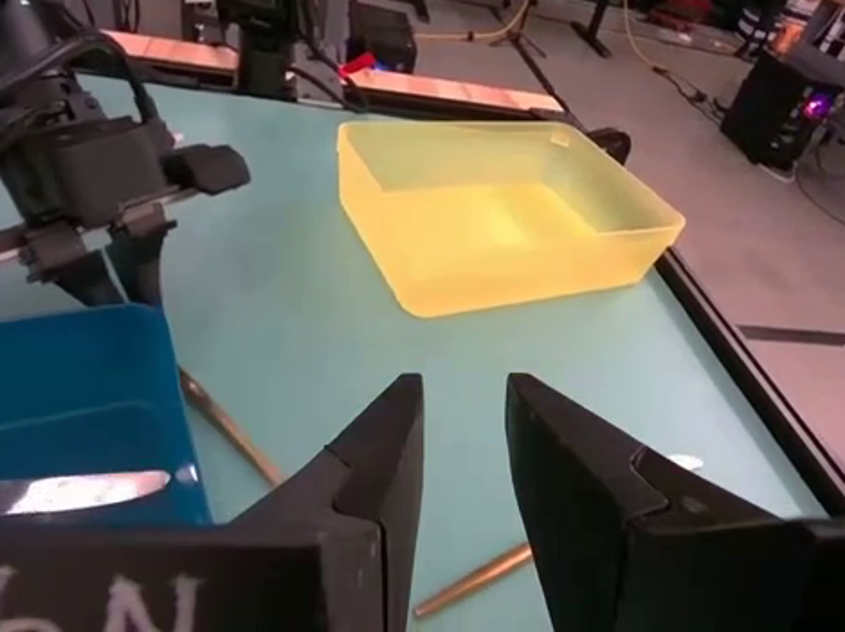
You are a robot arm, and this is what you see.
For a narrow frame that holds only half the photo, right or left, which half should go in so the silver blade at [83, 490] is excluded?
right
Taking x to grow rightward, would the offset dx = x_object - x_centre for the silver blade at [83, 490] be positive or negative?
negative
